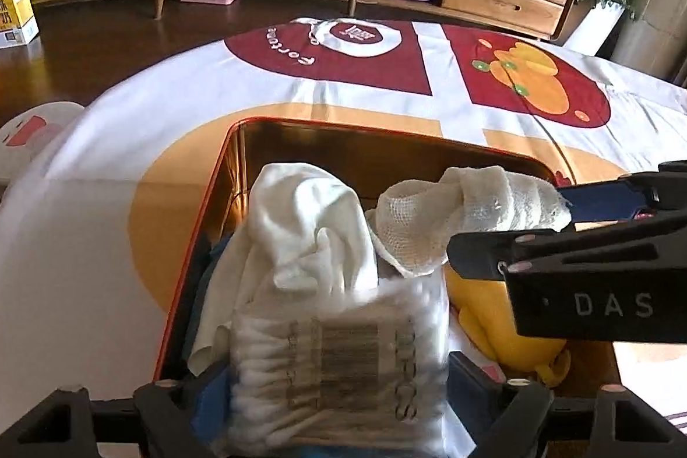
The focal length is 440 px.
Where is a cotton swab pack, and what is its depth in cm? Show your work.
Position in the image: (349, 373)
Endpoints: (233, 365), (446, 365)
Apparent span = 446 - 233 = 213 px
True span ≈ 6.7 cm
Depth = focal length * true span / apparent span = 440 * 6.7 / 213 = 13.8 cm
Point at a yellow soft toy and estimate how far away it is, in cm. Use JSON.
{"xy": [485, 313], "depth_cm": 19.5}
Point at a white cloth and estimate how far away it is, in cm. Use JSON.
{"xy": [414, 221], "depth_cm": 16.7}
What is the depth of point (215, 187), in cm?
19.3
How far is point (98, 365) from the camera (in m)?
0.189
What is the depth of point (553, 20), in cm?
142.0
